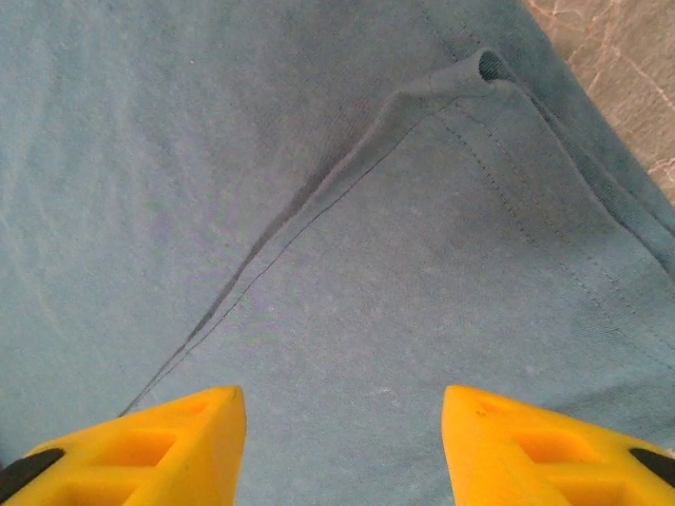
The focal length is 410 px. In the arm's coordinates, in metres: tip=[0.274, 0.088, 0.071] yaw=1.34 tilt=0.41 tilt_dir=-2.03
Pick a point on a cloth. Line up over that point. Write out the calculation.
Cloth: at (343, 210)
Spot straight below the gripper: (406, 297)
Error right in the image ≈ -0.023 m
Error up in the image ≈ 0.028 m
Image right, in the arm's axes = (cos(yaw), sin(yaw)) = (cos(1.34), sin(1.34)) = (0.229, 0.973)
Image up, in the arm's axes = (-sin(yaw), cos(yaw)) = (-0.973, 0.229)
Move = error right · image right + error up · image up = -0.023 · (0.229, 0.973) + 0.028 · (-0.973, 0.229) = (-0.033, -0.016) m
Goal = tip + move = (0.274, 0.088) + (-0.033, -0.016) = (0.241, 0.072) m
Distance to move = √((-0.033)² + (-0.016)²) = 0.037 m
Lined up to begin with (within 0.02 m)? 0.037 ≥ 0.02, so no
